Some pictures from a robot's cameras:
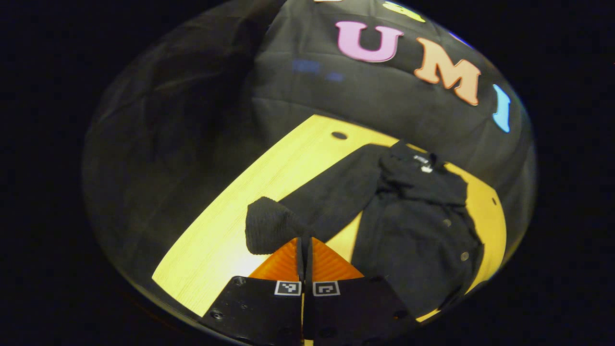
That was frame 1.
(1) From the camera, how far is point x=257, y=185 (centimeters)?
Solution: 25.7
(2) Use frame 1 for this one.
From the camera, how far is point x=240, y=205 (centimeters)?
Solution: 21.7
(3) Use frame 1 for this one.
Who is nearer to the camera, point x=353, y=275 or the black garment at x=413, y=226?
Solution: point x=353, y=275
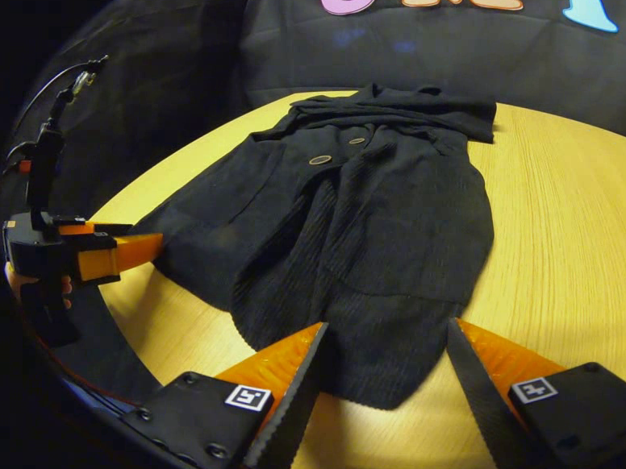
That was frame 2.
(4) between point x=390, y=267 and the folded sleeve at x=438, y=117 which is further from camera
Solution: folded sleeve at x=438, y=117
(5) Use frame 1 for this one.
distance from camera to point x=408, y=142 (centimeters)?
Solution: 56.6
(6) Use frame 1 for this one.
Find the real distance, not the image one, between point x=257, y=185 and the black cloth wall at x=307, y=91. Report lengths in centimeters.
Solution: 61.9
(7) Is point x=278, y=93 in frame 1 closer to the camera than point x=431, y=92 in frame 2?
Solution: No.
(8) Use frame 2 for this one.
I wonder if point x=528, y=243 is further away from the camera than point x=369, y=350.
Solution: Yes.
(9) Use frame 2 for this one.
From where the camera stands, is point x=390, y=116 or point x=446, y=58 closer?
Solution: point x=390, y=116
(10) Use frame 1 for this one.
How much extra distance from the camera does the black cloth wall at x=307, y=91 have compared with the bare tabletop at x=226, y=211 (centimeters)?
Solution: 43.3
